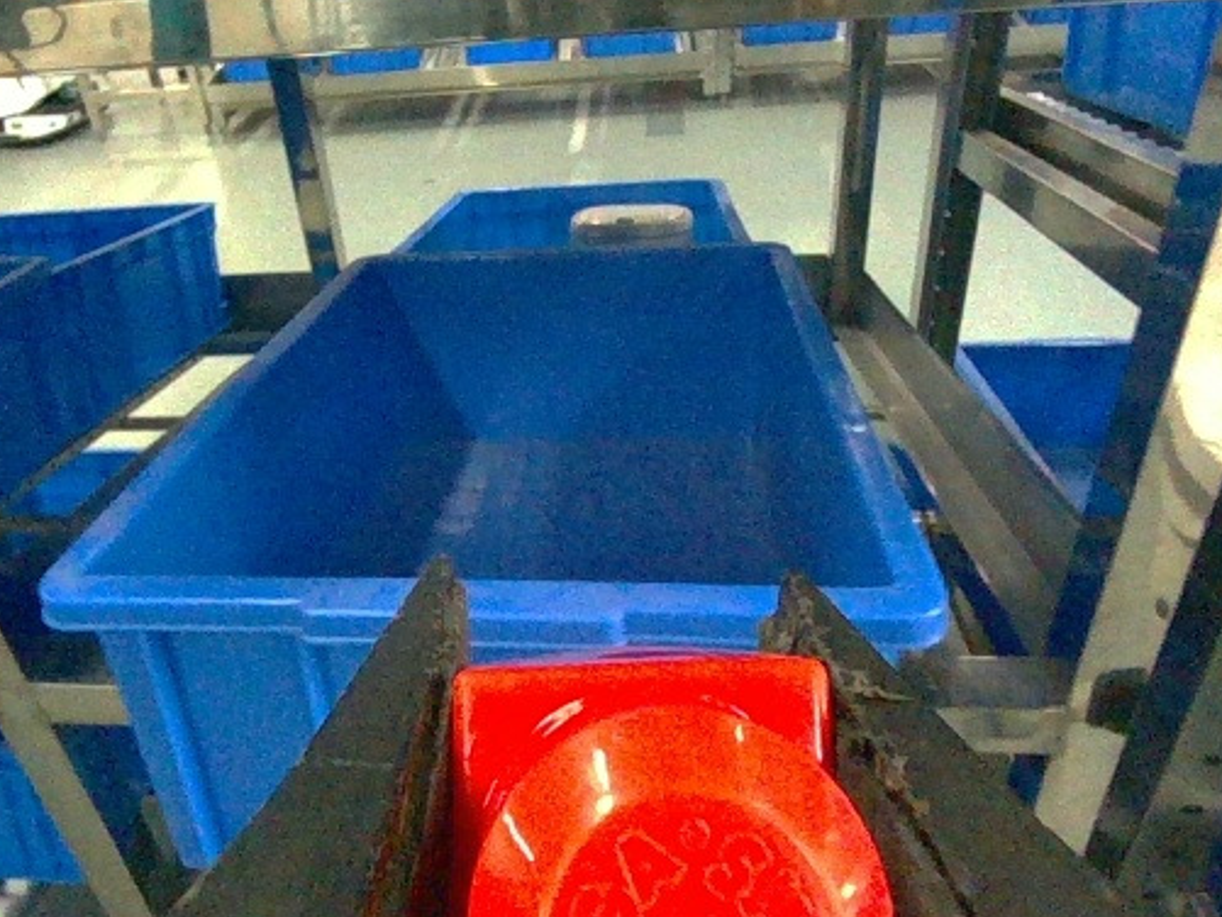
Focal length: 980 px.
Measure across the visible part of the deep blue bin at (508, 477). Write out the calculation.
Real size ≈ 40.5 cm
Edge pixels: (46, 619), (848, 374)
Size in pixels = sqrt((848 - 46)^2 + (619 - 374)^2) = 839 px
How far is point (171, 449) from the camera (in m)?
0.500
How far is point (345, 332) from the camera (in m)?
0.719
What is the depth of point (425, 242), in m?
0.970
